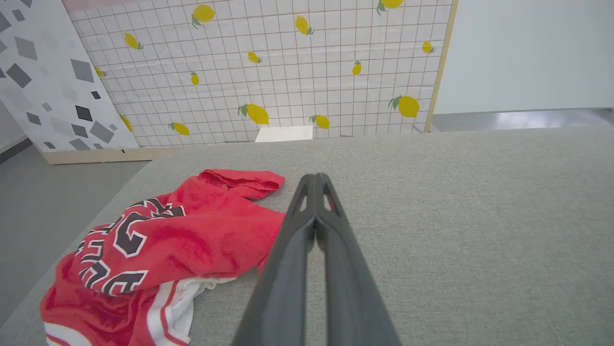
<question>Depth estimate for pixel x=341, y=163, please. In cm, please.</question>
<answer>about 35.7 centimetres</answer>
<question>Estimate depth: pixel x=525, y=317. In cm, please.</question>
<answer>about 17.3 centimetres</answer>
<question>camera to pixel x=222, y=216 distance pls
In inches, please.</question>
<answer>about 8.3 inches</answer>
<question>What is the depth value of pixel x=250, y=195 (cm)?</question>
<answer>about 29.3 centimetres</answer>
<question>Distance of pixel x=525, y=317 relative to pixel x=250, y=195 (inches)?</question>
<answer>about 11.2 inches</answer>
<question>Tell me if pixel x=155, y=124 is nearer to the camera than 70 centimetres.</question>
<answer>no</answer>
